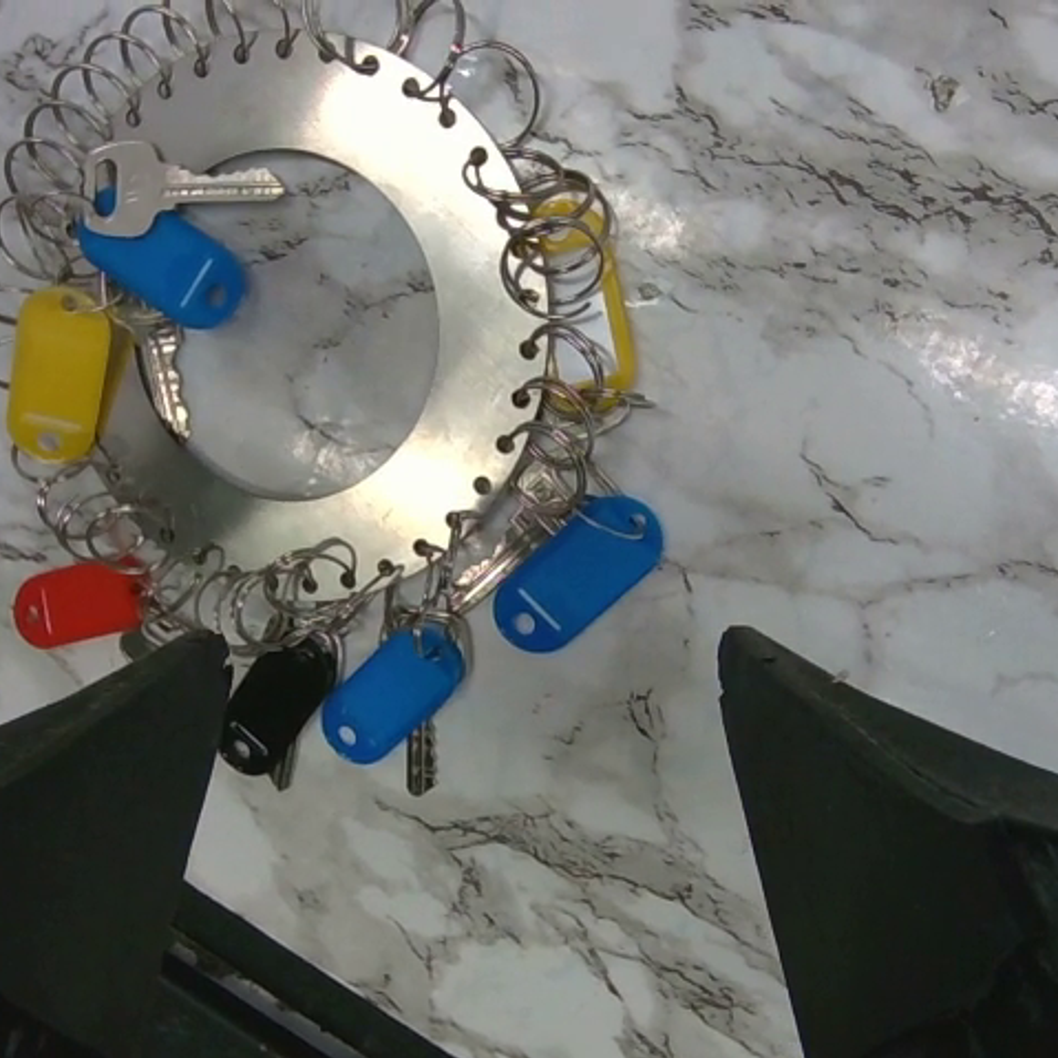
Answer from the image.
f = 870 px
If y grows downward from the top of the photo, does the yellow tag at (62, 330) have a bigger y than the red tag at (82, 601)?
no
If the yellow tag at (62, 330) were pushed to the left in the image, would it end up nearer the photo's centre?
no
